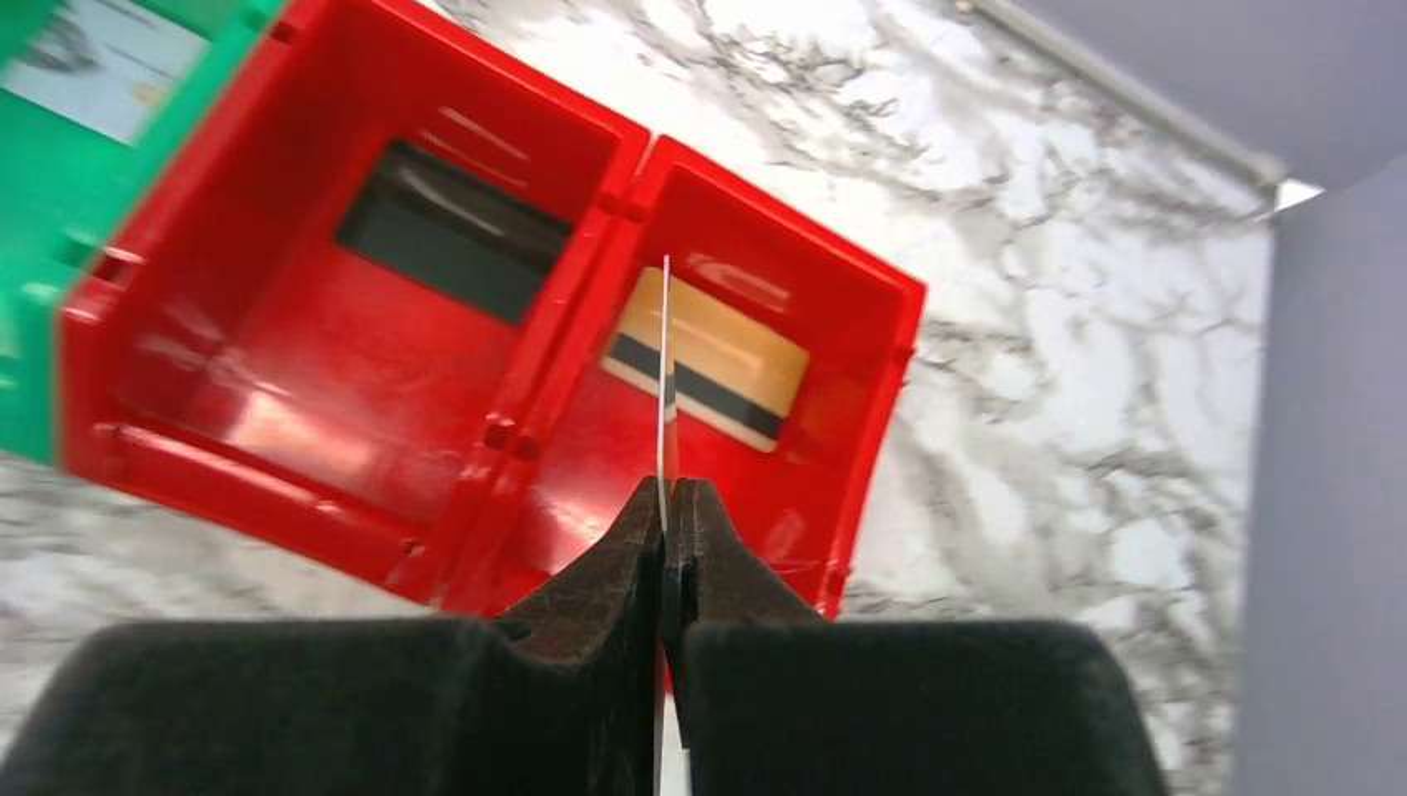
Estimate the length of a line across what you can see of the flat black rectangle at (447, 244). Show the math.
Real span ≈ 5.1 cm
Opposite edges: (427, 285), (480, 180)
Apparent span = √((480 - 427)² + (285 - 180)²) = 118 px
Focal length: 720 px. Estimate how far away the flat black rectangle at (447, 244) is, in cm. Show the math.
Distance from the camera = focal length · real span / apparent span = 720 · 5.1 / 118 = 31.1 cm
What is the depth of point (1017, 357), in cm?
38.9
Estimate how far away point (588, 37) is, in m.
0.34
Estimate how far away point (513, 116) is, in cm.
26.2
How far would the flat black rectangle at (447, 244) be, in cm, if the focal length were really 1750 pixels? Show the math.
Distance from the camera = focal length · real span / apparent span = 1750 · 5.1 / 118 = 75.6 cm
